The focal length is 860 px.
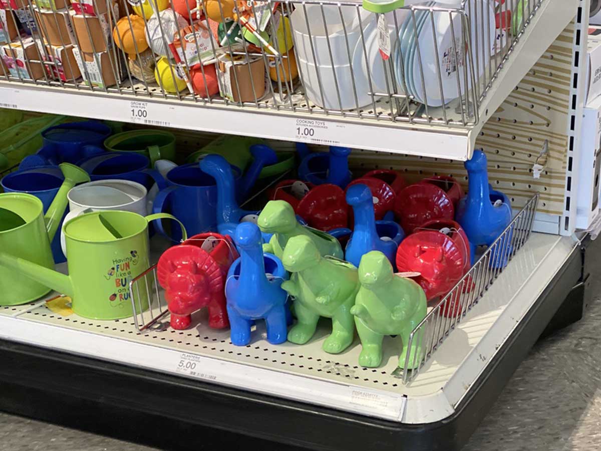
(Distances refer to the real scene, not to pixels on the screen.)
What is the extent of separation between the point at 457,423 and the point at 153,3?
2.56 feet

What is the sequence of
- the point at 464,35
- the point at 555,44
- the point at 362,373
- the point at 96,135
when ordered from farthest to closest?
the point at 96,135
the point at 555,44
the point at 362,373
the point at 464,35

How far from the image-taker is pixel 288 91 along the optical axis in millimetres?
1304

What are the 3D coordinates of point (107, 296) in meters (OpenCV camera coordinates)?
(-0.33, 0.12, 1.48)

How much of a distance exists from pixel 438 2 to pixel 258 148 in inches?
27.3

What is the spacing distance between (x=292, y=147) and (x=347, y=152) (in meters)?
0.28

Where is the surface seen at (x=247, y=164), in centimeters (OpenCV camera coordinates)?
(-11, -13, 186)

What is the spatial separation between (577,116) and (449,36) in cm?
60

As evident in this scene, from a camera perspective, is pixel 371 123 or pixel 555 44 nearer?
pixel 371 123

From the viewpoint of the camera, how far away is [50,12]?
4.62ft

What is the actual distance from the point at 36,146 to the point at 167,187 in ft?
1.85

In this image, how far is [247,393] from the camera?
132cm

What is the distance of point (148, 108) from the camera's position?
139cm

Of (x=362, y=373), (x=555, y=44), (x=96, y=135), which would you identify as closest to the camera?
(x=362, y=373)

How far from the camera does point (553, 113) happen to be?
5.47 feet

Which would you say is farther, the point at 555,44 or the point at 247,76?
the point at 555,44

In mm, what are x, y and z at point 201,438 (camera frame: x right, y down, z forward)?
(-164, 351, 1410)

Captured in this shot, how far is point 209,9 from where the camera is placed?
1305mm

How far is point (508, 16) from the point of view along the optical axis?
4.33 ft

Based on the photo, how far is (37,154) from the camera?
188 cm

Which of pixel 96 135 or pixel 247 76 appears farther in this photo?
pixel 96 135

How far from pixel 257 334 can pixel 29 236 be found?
1.48 ft

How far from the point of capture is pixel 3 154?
203 centimetres
